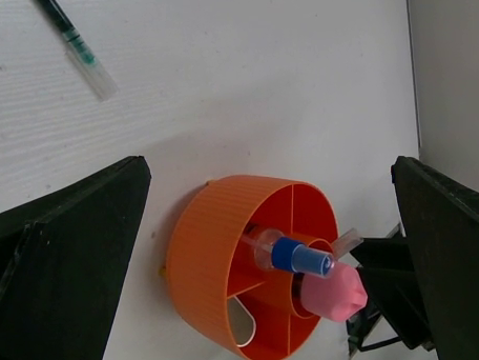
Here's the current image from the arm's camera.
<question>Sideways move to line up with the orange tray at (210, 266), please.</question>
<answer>5.0 cm left.</answer>
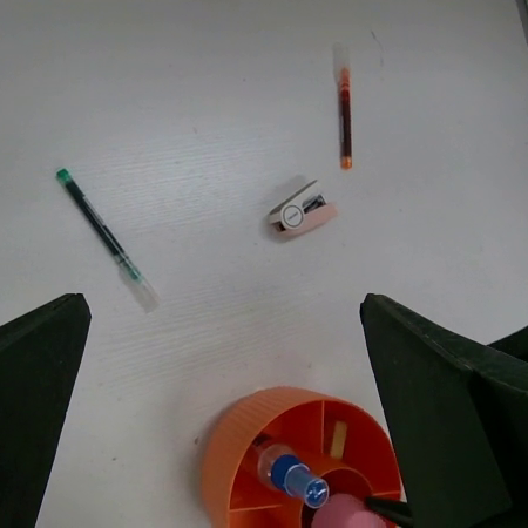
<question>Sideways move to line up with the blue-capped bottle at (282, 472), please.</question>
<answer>3.1 cm right.</answer>
